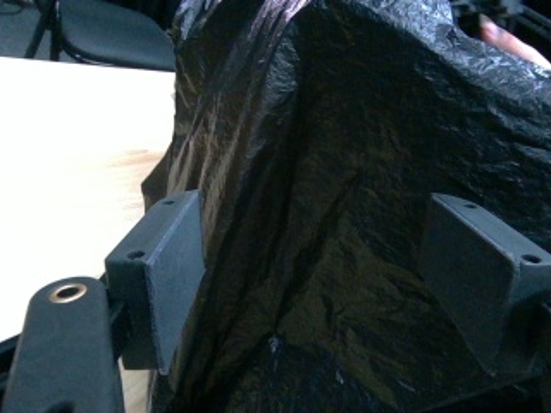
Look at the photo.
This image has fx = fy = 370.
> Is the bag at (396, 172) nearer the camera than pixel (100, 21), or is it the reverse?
The bag at (396, 172) is closer to the camera.
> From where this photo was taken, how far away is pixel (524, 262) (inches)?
Close to 3 in.
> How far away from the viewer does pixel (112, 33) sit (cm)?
It's roughly 104 cm from the lens.
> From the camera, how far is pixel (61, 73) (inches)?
It's roughly 19 in from the lens.
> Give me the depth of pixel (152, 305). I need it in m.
About 0.07 m.
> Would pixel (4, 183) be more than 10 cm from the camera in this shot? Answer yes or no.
yes
